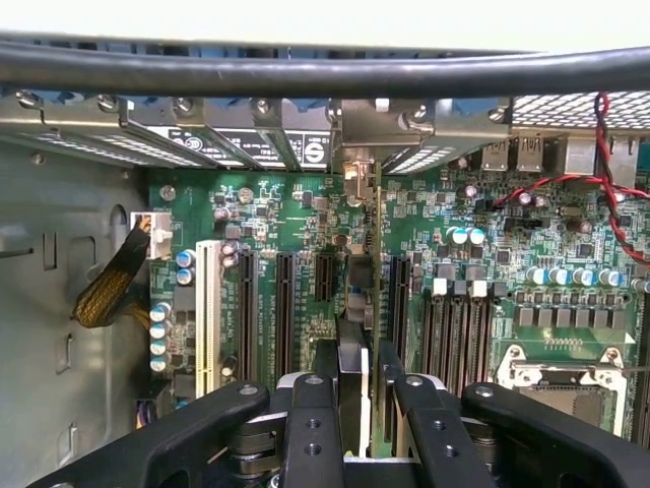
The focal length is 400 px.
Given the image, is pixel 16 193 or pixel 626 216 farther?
pixel 626 216

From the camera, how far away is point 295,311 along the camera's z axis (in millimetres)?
220

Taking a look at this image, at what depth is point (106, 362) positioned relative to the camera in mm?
191

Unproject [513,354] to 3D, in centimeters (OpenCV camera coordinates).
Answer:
(10.6, 5.9, 22.3)

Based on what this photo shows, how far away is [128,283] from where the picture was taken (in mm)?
154

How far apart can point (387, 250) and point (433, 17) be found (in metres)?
0.162

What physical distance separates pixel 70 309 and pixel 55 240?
3.1 cm

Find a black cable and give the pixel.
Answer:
(325,65)

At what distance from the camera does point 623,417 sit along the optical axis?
0.226 metres

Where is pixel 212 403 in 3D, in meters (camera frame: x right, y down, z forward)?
(-0.027, 0.038, 0.098)

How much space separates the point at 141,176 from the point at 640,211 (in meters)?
0.273

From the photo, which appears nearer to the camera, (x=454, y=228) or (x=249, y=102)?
(x=249, y=102)

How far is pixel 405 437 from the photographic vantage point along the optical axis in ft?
0.301

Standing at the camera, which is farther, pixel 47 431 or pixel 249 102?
pixel 47 431

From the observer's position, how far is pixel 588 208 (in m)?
0.216

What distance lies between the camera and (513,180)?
213mm

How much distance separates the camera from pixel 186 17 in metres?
0.061

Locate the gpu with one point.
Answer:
(356, 305)

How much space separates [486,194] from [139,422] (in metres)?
0.213
